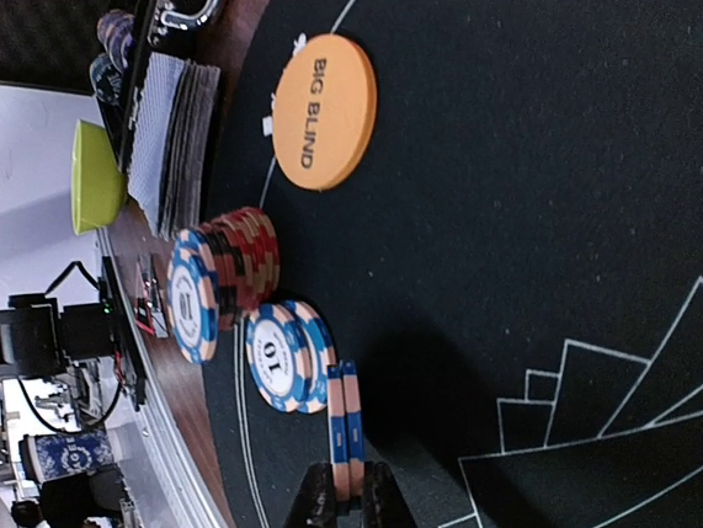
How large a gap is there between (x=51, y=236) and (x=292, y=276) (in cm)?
57.5

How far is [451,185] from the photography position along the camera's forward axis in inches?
3.62

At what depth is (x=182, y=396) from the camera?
26.7cm

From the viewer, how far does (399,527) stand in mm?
65

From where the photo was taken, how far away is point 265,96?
15.0cm

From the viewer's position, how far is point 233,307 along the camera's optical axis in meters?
0.13

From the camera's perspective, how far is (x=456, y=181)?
91 mm

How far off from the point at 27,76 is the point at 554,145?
492 mm

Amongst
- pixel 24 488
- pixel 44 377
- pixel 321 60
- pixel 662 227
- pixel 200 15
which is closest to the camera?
pixel 662 227

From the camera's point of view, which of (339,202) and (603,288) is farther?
(339,202)

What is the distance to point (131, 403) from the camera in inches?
15.26

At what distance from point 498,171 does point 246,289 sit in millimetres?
89

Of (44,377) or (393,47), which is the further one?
(44,377)

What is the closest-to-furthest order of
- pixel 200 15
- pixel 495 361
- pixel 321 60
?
pixel 495 361 → pixel 321 60 → pixel 200 15

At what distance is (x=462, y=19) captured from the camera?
8.4 centimetres

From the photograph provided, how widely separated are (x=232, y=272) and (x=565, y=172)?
10.2cm

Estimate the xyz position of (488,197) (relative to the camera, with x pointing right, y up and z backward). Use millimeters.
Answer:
(29, 14, -85)

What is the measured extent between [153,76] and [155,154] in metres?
0.05

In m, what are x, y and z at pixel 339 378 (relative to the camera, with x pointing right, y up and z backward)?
(-0.003, -0.026, -0.093)

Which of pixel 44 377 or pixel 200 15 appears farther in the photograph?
pixel 44 377

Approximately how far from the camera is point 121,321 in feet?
1.28

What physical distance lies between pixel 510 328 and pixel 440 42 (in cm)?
6.8

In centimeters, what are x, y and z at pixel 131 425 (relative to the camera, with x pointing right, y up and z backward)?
(-28.0, -20.7, -45.6)
